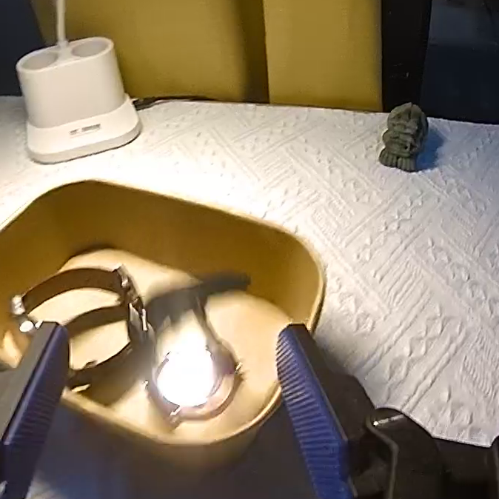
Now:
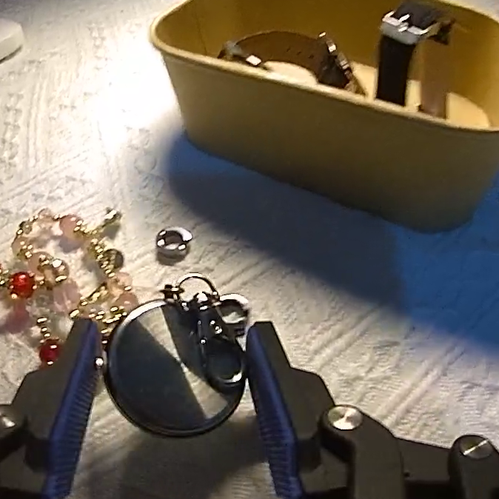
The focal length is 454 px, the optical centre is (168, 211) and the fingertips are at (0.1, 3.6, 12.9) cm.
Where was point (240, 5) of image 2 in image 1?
[59, 220]
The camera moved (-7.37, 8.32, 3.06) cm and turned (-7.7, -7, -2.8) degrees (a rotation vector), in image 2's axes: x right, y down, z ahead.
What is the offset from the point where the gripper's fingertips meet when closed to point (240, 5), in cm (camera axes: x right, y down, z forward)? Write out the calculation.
Same point in image 1: (59, 220)
Lens distortion: too large to triangulate
Depth by eye: about 23.5 cm
Right of the camera: about 4.1 cm
Down from the camera: about -11.6 cm
Offset = (right, down, depth) - fingertips = (4.1, -11.6, 23.5) - (0.1, 3.6, 12.9) = (4.0, -15.2, 10.6) cm
Between the fingers? no
